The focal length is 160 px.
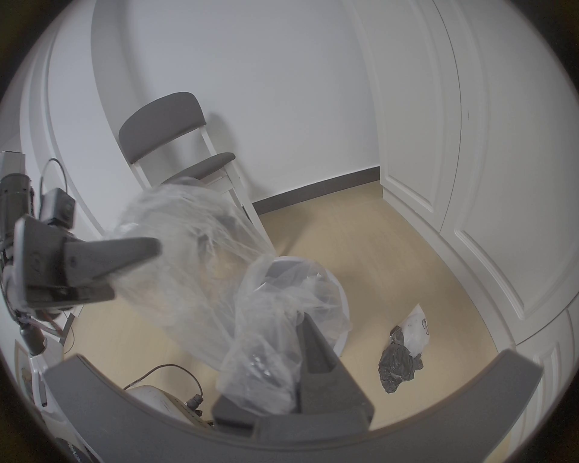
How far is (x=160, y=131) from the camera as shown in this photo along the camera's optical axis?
0.464 m

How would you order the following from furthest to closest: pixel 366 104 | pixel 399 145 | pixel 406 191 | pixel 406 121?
pixel 366 104 → pixel 406 191 → pixel 399 145 → pixel 406 121

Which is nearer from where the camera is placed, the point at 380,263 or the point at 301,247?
the point at 380,263

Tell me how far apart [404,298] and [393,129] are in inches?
22.17

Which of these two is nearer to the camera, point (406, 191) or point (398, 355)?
point (398, 355)

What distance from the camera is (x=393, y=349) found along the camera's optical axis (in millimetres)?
226

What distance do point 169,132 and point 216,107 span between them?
0.267 meters

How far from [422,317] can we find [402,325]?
47mm

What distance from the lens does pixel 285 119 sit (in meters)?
0.666

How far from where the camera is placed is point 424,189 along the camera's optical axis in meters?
0.388

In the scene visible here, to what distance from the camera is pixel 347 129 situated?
0.697 m

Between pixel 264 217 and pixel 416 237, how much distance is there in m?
0.800

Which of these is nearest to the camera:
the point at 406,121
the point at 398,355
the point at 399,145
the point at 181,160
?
the point at 398,355

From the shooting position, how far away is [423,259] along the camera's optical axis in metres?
0.416

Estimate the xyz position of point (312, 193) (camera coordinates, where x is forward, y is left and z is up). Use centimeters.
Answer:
(92.2, -14.5, 23.0)

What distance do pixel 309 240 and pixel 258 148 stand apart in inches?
21.21

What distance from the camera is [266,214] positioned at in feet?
3.182

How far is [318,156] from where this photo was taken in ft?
2.584

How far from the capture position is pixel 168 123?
467 millimetres

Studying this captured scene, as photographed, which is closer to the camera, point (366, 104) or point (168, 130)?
point (168, 130)

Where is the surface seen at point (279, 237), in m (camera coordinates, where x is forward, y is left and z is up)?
(0.754, 0.045, -0.028)

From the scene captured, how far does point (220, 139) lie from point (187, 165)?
25.1cm

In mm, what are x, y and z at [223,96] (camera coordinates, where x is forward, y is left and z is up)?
(568, 318, 656)
